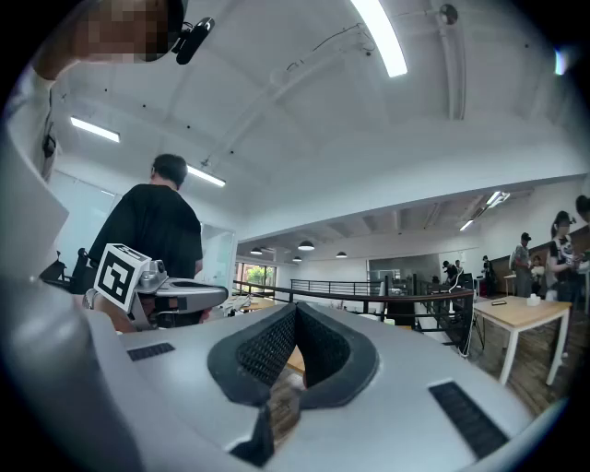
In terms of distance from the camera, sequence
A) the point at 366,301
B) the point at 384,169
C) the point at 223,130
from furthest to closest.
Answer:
1. the point at 223,130
2. the point at 384,169
3. the point at 366,301

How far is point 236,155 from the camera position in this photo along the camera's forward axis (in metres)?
2.820

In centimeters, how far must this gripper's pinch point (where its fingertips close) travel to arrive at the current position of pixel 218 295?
15.3

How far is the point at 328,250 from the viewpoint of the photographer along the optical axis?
6979mm

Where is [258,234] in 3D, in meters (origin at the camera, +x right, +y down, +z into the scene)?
(-0.921, -0.015, 3.426)

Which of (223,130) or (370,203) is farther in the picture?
(223,130)

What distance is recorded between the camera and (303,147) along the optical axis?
8.898 ft

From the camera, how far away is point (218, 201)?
355.9 cm

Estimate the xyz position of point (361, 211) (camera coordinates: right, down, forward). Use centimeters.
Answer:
(96.7, -34.4, 189.9)

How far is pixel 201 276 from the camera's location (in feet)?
14.003

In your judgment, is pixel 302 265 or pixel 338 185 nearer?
pixel 338 185

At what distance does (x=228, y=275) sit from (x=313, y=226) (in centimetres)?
277.5

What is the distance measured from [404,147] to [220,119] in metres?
3.188

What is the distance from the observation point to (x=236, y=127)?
2.171 meters

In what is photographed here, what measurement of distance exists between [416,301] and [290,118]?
3.334m

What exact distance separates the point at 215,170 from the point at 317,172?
258.5 centimetres

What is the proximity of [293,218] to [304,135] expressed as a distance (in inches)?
66.56

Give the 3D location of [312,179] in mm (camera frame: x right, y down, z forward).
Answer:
(355, -1127, 2681)

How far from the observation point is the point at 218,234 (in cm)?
391.9

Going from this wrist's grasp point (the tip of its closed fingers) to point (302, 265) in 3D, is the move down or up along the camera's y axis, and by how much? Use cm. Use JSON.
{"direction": "down", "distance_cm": 148.8}

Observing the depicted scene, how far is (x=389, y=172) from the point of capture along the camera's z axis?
5.685 ft

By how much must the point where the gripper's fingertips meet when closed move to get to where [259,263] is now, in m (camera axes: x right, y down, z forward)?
(-1.592, 1.197, 5.944)

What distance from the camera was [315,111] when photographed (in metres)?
1.921

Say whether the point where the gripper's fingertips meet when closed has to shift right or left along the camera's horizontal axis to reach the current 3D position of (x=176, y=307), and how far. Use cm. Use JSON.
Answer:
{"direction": "left", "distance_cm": 15.7}

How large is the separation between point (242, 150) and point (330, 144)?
1909mm

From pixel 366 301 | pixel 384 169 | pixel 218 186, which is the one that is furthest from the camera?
pixel 218 186

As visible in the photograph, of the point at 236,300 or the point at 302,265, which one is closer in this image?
the point at 236,300
